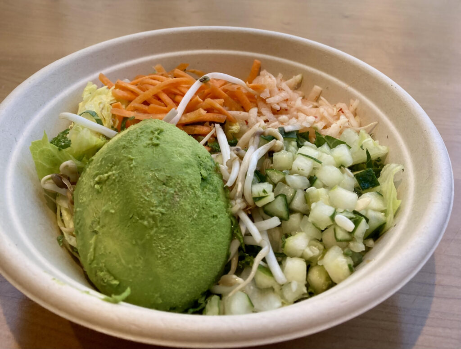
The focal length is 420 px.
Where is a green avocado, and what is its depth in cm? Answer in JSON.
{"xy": [152, 217], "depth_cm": 17.9}
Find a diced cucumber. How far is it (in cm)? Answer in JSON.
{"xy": [336, 264], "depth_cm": 18.5}
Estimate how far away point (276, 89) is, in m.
0.271
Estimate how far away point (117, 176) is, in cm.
18.8
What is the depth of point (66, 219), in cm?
21.2
